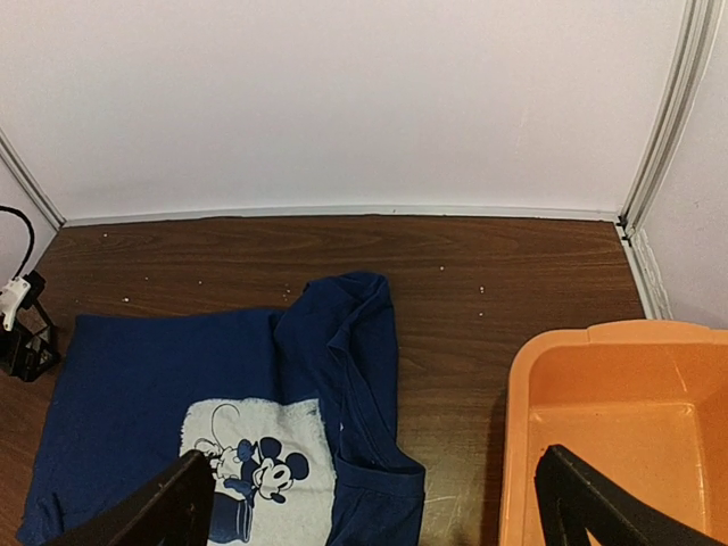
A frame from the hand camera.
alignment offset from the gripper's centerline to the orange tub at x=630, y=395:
0.27 m to the right / 0.16 m down.
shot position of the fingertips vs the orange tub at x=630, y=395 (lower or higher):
Lower.
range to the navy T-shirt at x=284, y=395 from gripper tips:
0.33 m.
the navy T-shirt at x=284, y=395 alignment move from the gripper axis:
0.09 m to the left / 0.20 m down.
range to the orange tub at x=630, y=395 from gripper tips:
0.36 m.
